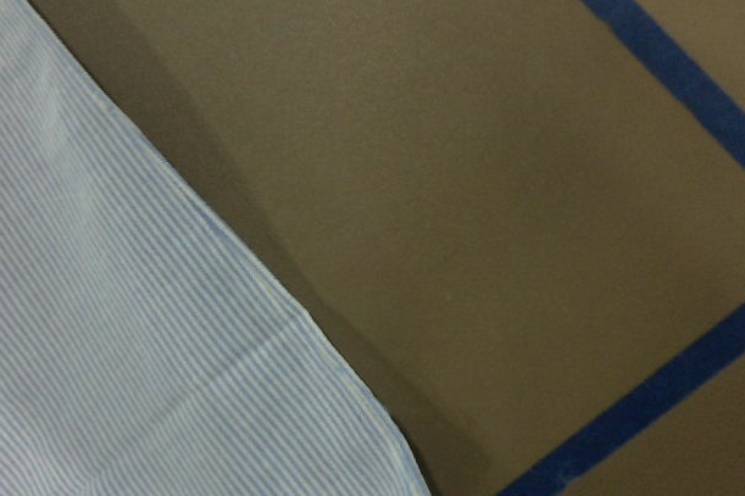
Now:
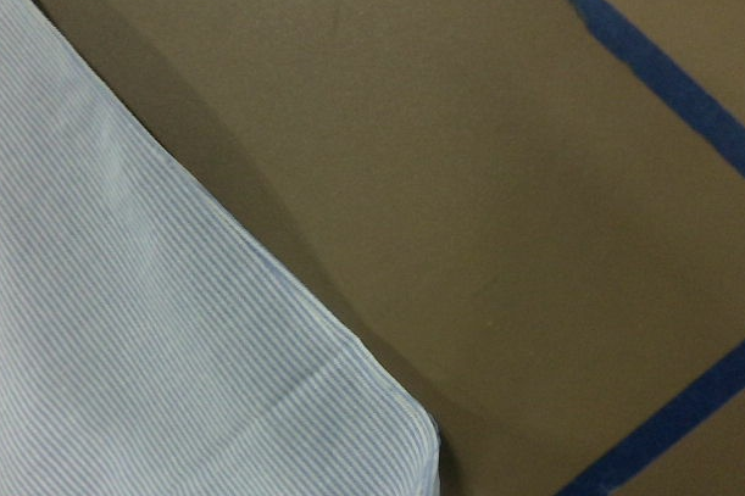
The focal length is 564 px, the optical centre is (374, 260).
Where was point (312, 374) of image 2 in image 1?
[255, 348]
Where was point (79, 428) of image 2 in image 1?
[3, 398]
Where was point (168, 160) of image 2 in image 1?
[111, 109]
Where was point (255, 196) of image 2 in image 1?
[203, 152]
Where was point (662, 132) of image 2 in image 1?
[641, 97]
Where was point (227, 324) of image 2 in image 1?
[166, 290]
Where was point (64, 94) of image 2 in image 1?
[1, 34]
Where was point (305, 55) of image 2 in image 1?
[264, 0]
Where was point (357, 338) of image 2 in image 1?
[306, 311]
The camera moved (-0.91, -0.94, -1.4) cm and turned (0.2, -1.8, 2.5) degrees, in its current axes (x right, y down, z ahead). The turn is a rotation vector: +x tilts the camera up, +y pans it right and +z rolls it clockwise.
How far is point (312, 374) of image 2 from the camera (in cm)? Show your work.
In image 1: (255, 348)
Lens distortion: small
Without the rotation = (255, 348) rotated by (-0.2, 1.8, -2.5) degrees = (277, 354)
Disparity in x = 277 - 312 = -35 px
Pixels from centre = 277 - 374 = -97 px
Depth = (focal length · move right - pixels from centre · move ahead) / disparity = (564 · (-0.91) - (-97) · (-1.4)) / (-35) = (-513.24 - 135.8) / (-35) = -649.04 / (-35) = 18.5 cm
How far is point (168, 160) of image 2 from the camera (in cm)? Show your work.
In image 1: (111, 109)
Lens distortion: small
Without the rotation = (111, 109) rotated by (-0.2, 1.8, -2.5) degrees = (126, 124)
Disparity in x = 126 - 168 = -42 px
Pixels from centre = 126 - 374 = -248 px
Depth = (focal length · move right - pixels from centre · move ahead) / disparity = (564 · (-0.91) - (-248) · (-1.4)) / (-42) = (-513.24 - 347.2) / (-42) = -860.44 / (-42) = 20.5 cm
